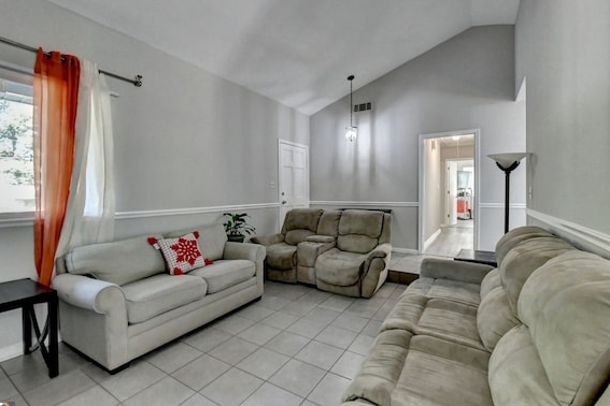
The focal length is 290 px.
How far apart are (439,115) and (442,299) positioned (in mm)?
3661

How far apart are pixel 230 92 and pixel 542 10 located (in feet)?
11.2

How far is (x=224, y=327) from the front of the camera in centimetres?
271

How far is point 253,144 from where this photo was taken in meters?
4.53

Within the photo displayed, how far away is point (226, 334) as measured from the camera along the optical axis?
258 cm

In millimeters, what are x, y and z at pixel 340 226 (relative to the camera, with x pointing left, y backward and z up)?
(-496, -4219, -325)

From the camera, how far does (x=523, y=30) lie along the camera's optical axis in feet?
11.1

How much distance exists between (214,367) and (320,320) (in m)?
1.12

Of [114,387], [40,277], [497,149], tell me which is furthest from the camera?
[497,149]

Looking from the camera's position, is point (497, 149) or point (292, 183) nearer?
point (497, 149)

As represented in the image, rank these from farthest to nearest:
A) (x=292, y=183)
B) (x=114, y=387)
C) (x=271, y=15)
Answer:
1. (x=292, y=183)
2. (x=271, y=15)
3. (x=114, y=387)

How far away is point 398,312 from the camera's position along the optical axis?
6.53ft

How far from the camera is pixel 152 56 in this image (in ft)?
10.0

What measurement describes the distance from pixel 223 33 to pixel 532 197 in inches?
140

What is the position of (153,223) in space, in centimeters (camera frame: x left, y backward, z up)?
(168, -315, -23)

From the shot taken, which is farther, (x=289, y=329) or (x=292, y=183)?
(x=292, y=183)

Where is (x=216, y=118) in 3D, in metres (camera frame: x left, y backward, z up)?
(1.21, -3.89, 1.15)

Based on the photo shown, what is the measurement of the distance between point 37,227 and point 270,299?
2274 mm

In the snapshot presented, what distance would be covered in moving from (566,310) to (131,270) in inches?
111

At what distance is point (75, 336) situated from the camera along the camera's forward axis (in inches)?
85.8

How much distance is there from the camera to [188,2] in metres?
2.64

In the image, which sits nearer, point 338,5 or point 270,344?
point 270,344

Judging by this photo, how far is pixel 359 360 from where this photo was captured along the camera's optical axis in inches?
87.3
